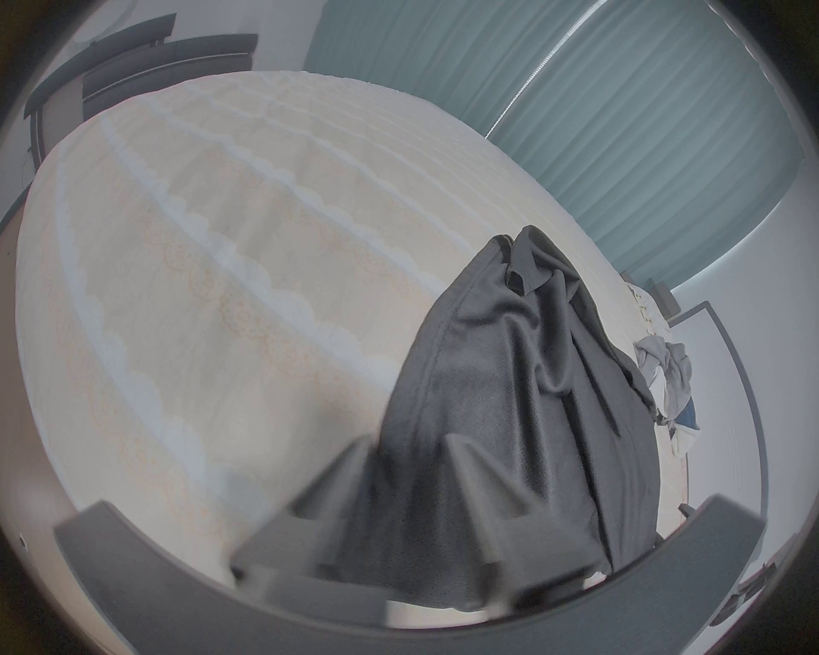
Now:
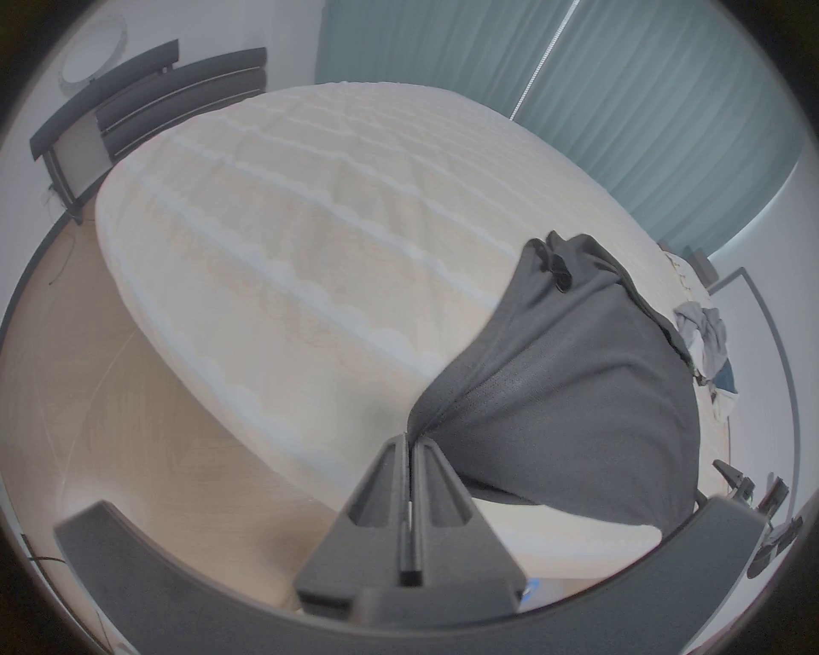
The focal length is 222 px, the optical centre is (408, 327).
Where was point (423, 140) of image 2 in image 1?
[347, 127]
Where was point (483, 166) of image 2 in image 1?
[414, 161]
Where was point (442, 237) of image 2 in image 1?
[286, 236]
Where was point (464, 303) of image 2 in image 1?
[272, 341]
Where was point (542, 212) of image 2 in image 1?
[481, 219]
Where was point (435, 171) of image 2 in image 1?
[335, 157]
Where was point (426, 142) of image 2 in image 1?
[349, 129]
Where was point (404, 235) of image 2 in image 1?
[228, 232]
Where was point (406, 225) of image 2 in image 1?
[241, 219]
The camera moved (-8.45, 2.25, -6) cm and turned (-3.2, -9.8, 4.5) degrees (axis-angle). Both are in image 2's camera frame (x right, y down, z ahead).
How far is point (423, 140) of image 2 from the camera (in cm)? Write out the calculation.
Match in image 1: (347, 127)
Lens distortion: too large to triangulate
Depth ≈ 27.6 cm
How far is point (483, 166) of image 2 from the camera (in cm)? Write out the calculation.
Match in image 1: (414, 161)
Lens distortion: too large to triangulate
Depth ≈ 28.6 cm
